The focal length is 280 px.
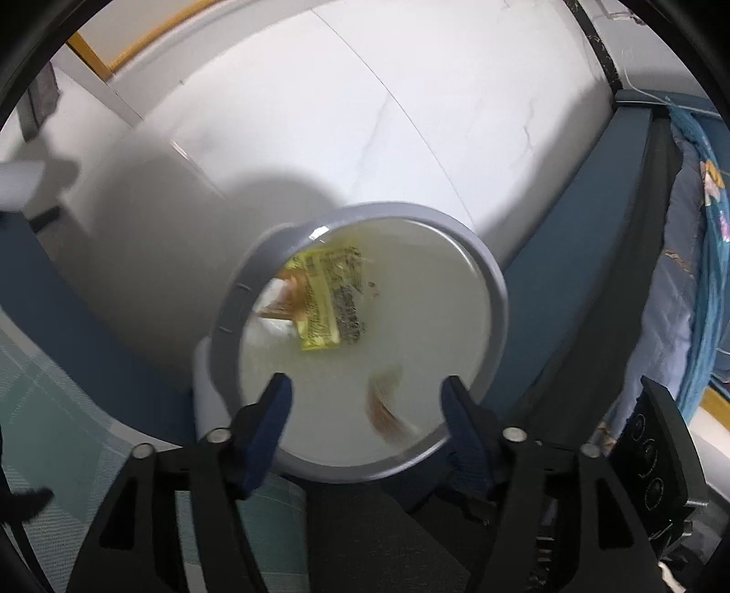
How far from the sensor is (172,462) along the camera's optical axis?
0.06 meters

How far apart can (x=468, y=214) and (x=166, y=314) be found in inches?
19.89

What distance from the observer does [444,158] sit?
15.73 inches

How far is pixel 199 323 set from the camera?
334 mm

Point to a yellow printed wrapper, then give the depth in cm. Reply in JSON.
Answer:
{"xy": [331, 299], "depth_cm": 31.4}

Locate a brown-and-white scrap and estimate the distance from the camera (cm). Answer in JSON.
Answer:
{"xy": [281, 304], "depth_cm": 31.8}

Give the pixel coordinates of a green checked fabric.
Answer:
(55,402)

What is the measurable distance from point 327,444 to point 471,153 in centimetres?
49.1

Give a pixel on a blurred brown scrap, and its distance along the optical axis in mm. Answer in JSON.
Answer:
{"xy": [386, 406], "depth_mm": 262}

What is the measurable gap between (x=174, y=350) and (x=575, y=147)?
1.05 meters

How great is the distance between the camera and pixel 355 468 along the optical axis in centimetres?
20.0

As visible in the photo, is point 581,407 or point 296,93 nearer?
point 581,407

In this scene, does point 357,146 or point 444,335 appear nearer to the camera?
point 444,335

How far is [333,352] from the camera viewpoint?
0.32 m

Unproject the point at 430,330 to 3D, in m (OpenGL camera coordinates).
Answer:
(0.063, -0.018, -0.262)

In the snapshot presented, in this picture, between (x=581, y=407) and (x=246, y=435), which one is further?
(x=581, y=407)

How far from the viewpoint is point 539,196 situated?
1.713 ft

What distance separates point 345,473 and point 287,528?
0.211 feet

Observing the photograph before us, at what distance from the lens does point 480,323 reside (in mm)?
221

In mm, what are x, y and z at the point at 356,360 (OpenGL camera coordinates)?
(-8, -55, -310)

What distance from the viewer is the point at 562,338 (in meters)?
0.32
